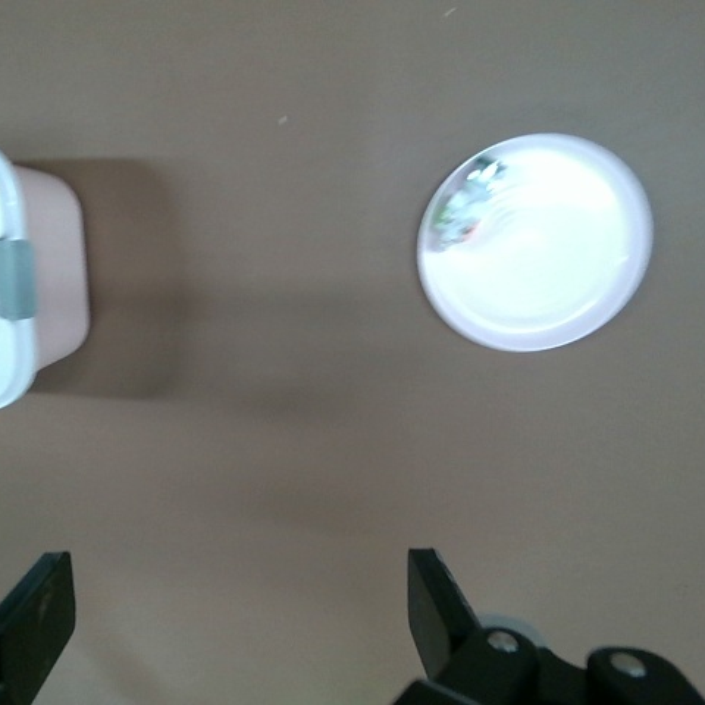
what sideways move puts the gripper in line with the plate at column 536, row 231?
0.244m right
up/down in my cam frame to face the plate at column 536, row 231
up
